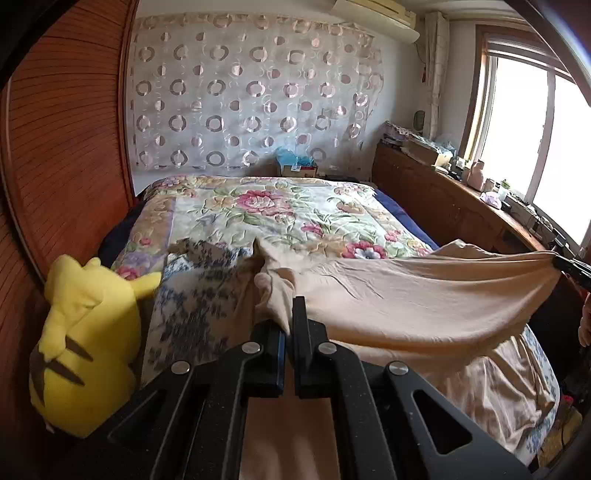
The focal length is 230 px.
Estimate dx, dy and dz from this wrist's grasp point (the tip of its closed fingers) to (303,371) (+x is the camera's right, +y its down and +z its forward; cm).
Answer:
(0.5, 0.4, -6.5)

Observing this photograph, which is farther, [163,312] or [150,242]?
[150,242]

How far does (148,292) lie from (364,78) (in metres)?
2.149

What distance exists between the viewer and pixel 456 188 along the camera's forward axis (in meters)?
1.236

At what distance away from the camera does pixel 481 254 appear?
25.8 cm

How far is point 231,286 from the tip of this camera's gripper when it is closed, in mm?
175

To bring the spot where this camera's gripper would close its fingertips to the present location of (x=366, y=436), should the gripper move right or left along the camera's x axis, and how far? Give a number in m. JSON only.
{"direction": "right", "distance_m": 0.018}

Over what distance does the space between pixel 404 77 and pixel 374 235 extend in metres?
1.865

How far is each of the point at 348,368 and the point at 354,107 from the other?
84.06 inches

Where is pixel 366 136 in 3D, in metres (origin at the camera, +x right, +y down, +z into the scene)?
(0.719, -1.060, 1.876)

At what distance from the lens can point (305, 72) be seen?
1.421 m

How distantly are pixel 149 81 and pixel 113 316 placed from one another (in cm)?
179.2

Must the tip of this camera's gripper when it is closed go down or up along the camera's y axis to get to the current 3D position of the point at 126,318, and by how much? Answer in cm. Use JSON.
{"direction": "down", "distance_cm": 10.2}

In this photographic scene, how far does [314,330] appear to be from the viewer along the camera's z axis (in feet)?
0.288

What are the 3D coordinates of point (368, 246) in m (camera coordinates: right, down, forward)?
(0.304, -0.013, 0.852)

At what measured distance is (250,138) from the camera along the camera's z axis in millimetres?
1675

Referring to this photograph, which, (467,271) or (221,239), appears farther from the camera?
(221,239)

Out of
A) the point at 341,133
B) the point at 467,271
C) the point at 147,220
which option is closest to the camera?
the point at 467,271

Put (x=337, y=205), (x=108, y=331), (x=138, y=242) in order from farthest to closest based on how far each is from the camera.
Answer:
(x=337, y=205), (x=138, y=242), (x=108, y=331)

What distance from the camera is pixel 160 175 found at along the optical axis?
163.7 cm

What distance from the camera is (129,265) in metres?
0.526

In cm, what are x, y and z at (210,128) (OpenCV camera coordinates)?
(-61.8, -94.8, 153.5)

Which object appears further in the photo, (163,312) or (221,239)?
(221,239)

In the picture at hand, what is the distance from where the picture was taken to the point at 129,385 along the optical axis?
0.954 ft

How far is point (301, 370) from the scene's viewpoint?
0.219 ft

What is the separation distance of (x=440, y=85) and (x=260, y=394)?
8.132 feet

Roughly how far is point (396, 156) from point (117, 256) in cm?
209.5
